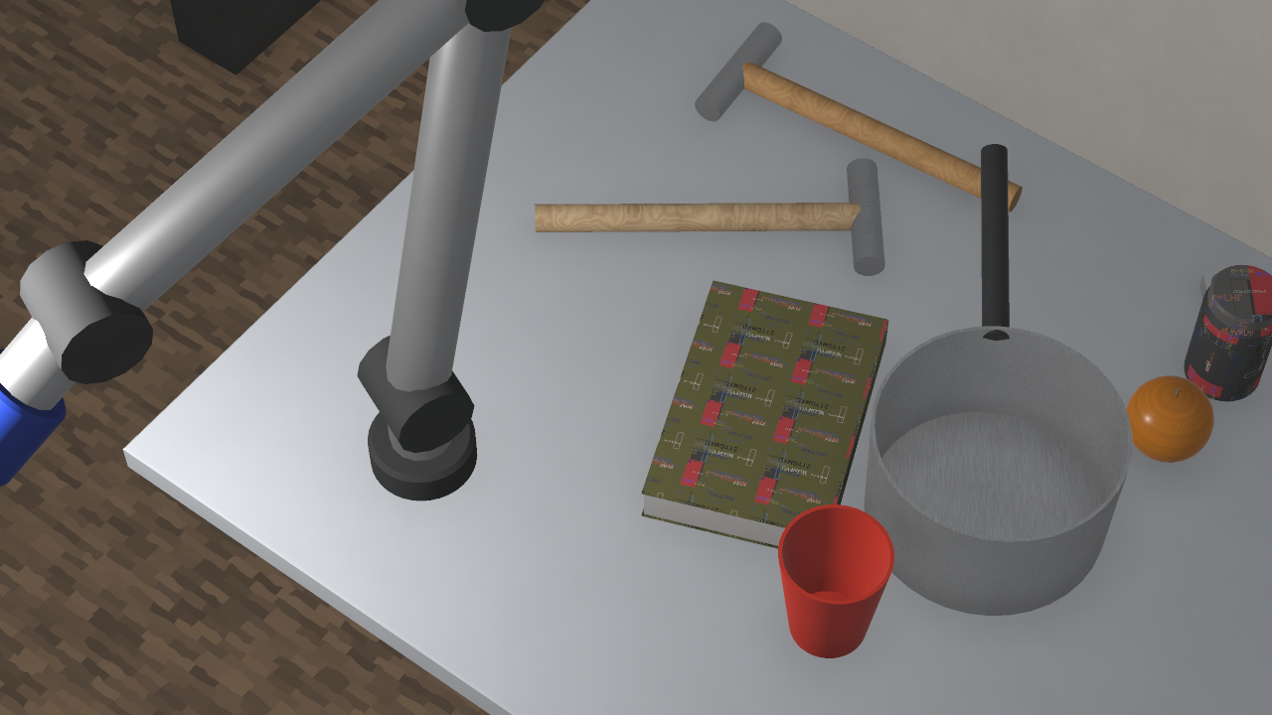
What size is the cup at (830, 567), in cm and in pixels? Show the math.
Real span ≈ 11.6 cm
Opposite edges: (798, 644), (855, 509)
Apparent span = √((855 - 798)² + (644 - 509)²) = 147 px
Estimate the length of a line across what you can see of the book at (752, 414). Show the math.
Real span ≈ 15.4 cm
Opposite edges: (674, 392), (856, 443)
Apparent span = √((856 - 674)² + (443 - 392)²) = 189 px
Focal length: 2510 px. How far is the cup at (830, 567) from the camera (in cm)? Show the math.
Distance = focal length · real span / apparent span = 2510 · 11.6 / 147 = 198.1 cm
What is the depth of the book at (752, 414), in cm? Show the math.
Distance = focal length · real span / apparent span = 2510 · 15.4 / 189 = 204.5 cm
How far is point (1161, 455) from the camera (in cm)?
201.3
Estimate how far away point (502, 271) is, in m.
2.162
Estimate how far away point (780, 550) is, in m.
1.874
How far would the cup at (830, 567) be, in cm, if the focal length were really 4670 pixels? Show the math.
Distance = focal length · real span / apparent span = 4670 · 11.6 / 147 = 368.5 cm
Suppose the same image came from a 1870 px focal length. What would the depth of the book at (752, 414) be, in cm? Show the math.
Distance = focal length · real span / apparent span = 1870 · 15.4 / 189 = 152.4 cm
